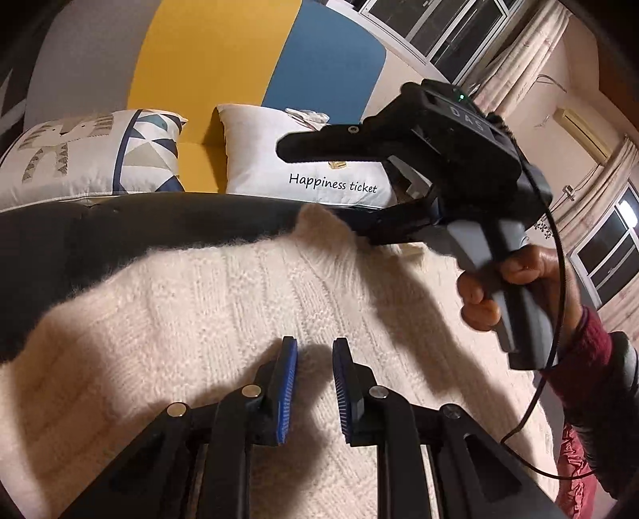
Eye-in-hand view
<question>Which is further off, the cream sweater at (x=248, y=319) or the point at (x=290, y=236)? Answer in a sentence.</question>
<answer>That's the point at (x=290, y=236).</answer>
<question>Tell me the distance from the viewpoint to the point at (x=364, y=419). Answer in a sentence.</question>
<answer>It's about 7.1 cm away.</answer>
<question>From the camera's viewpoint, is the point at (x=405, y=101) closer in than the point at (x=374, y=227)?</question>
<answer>yes</answer>
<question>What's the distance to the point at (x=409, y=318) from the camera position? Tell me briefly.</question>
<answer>Around 17.4 cm.</answer>
